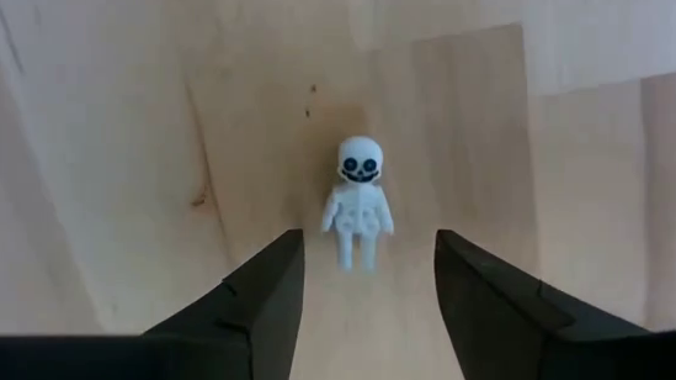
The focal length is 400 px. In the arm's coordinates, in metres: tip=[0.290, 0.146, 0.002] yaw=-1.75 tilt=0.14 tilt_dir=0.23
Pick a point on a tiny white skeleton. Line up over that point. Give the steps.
Tiny white skeleton: at (358, 200)
Spot straight below the gripper: (379, 254)
Error right in the picture ≈ -0.005 m
Error up in the picture ≈ 0.016 m
Picture right, in the arm's axes = (cos(yaw), sin(yaw)) = (cos(-1.75), sin(-1.75)) = (-0.178, -0.984)
Picture up, in the arm's axes = (-sin(yaw), cos(yaw)) = (0.984, -0.178)
Move = error right × picture right + error up × picture up = -0.005 × (-0.178, -0.984) + 0.016 × (0.984, -0.178) = (0.017, 0.002) m
Target = tip + move = (0.290, 0.146) + (0.017, 0.002) = (0.307, 0.148) m
Length of the move = √(0.017² + 0.002²) = 0.017 m
Already lined up (within 0.02 m)? 0.017 < 0.02, so yes
